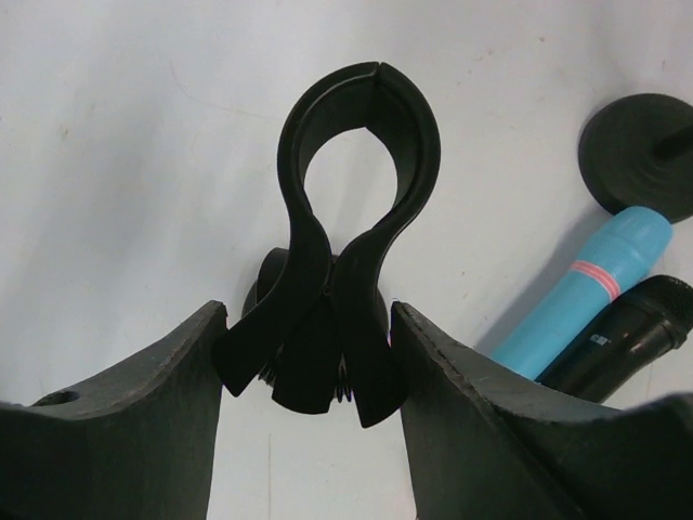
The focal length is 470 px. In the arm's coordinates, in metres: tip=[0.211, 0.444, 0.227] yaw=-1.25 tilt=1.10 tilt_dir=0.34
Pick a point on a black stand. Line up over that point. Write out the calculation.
Black stand: pixel (651, 148)
Where the gripper would land: (310, 315)
Error right in the image ≈ 0.259 m
Error up in the image ≈ 0.148 m
Image right, in the arm's axes = (cos(yaw), sin(yaw)) = (cos(-1.25), sin(-1.25)) = (0.315, -0.949)
Image up, in the arm's axes = (-sin(yaw), cos(yaw)) = (0.949, 0.315)
Move = error right * image right + error up * image up = 0.259 * (0.315, -0.949) + 0.148 * (0.949, 0.315) = (0.222, -0.199) m
Goal = tip + move = (0.211, 0.444) + (0.222, -0.199) = (0.433, 0.245) m
Distance to move = sqrt(0.222^2 + (-0.199)^2) = 0.298 m
Lined up before moving (within 0.02 m)? 0.298 >= 0.02, so no
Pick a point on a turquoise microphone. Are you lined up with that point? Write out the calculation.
Turquoise microphone: pixel (619, 255)
Where the gripper would land: (310, 315)
Error right in the image ≈ 0.209 m
Error up in the image ≈ 0.058 m
Image right, in the arm's axes = (cos(yaw), sin(yaw)) = (cos(-1.25), sin(-1.25)) = (0.315, -0.949)
Image up, in the arm's axes = (-sin(yaw), cos(yaw)) = (0.949, 0.315)
Move = error right * image right + error up * image up = 0.209 * (0.315, -0.949) + 0.058 * (0.949, 0.315) = (0.121, -0.180) m
Goal = tip + move = (0.211, 0.444) + (0.121, -0.180) = (0.332, 0.264) m
Distance to move = sqrt(0.121^2 + (-0.180)^2) = 0.217 m
Lined up (within 0.02 m)? 0.217 >= 0.02, so no
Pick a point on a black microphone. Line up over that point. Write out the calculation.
Black microphone: pixel (641, 327)
Where the gripper would land: (310, 315)
Error right in the image ≈ 0.219 m
Error up in the image ≈ 0.007 m (as if seen from straight overhead; perspective puts the point's pixel below the landing spot)
Image right, in the arm's axes = (cos(yaw), sin(yaw)) = (cos(-1.25), sin(-1.25)) = (0.315, -0.949)
Image up, in the arm's axes = (-sin(yaw), cos(yaw)) = (0.949, 0.315)
Move = error right * image right + error up * image up = 0.219 * (0.315, -0.949) + 0.007 * (0.949, 0.315) = (0.076, -0.206) m
Goal = tip + move = (0.211, 0.444) + (0.076, -0.206) = (0.287, 0.238) m
Distance to move = sqrt(0.076^2 + (-0.206)^2) = 0.220 m
Lined up before moving (within 0.02 m)? 0.220 >= 0.02, so no
